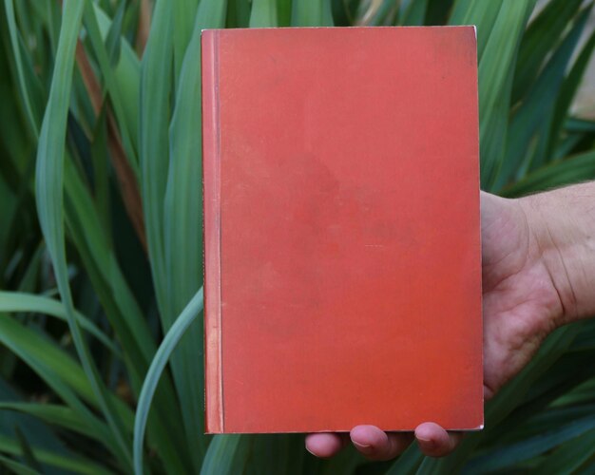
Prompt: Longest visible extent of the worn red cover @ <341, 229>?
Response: 18.8 cm or so.

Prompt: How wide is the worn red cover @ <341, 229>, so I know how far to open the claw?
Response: 12.9 cm or so.

